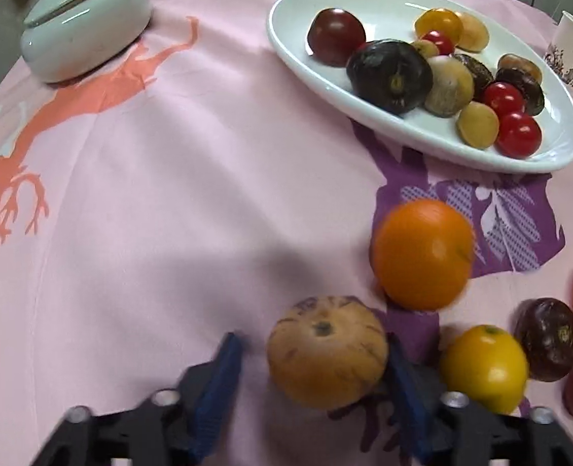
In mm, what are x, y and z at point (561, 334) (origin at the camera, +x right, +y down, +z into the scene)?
(126, 44, 96)

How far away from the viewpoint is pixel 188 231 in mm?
141

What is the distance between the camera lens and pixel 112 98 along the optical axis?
0.619 ft

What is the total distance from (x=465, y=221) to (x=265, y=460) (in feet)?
0.401

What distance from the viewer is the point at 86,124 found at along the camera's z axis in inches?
7.05

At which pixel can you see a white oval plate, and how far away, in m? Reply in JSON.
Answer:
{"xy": [386, 3], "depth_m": 0.233}

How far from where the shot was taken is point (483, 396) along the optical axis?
0.080 meters

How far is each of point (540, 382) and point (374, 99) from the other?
173 millimetres

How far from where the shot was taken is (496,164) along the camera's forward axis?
0.402ft

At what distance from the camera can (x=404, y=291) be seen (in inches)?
4.26

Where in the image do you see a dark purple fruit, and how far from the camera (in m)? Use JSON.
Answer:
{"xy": [545, 338], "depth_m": 0.095}

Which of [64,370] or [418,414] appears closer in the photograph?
[418,414]

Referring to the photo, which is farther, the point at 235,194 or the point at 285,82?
the point at 285,82

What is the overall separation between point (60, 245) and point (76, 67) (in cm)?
17.8

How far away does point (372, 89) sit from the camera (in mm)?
147

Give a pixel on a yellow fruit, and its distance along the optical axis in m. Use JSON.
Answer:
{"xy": [485, 368], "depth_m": 0.084}

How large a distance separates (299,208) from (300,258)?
25 mm

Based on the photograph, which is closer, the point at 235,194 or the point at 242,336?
the point at 242,336

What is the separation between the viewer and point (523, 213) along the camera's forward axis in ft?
0.480

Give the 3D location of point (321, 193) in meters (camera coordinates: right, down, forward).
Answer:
(0.017, -0.019, 0.150)

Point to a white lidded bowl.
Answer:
(86, 28)

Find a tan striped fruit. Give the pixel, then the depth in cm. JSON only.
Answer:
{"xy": [327, 351], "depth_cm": 8.8}

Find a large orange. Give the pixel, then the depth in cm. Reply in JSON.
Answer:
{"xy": [424, 254], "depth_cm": 10.1}
